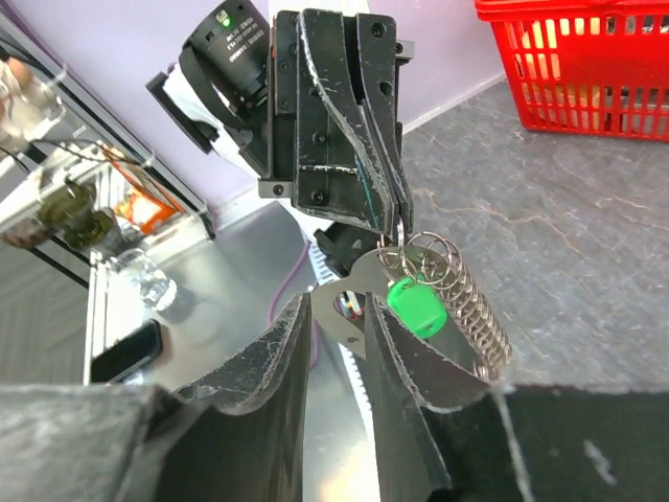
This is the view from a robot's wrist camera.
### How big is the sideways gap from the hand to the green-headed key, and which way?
The left/right displacement of the green-headed key relative to the tool tip is 0.032 m to the right.

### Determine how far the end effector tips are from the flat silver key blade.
From the fingertips, the distance to the flat silver key blade comes to 0.068 m.

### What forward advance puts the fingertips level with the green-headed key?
Along the tool axis, the green-headed key sits beyond the tool tip by 0.019 m.

